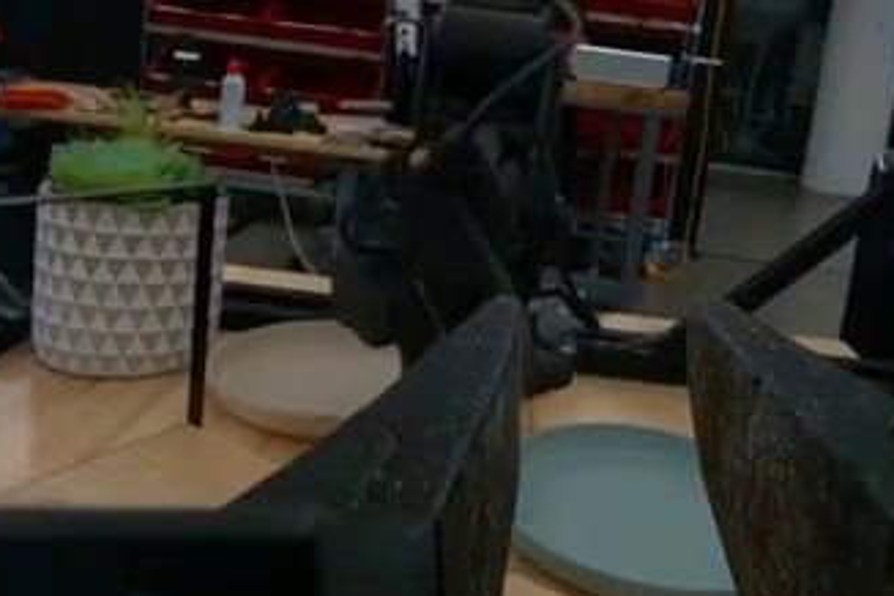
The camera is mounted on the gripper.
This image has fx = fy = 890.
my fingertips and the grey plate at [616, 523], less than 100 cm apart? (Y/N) Y
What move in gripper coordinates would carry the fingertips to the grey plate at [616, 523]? right: 3.4 cm, down: 30.4 cm and forward: 32.7 cm
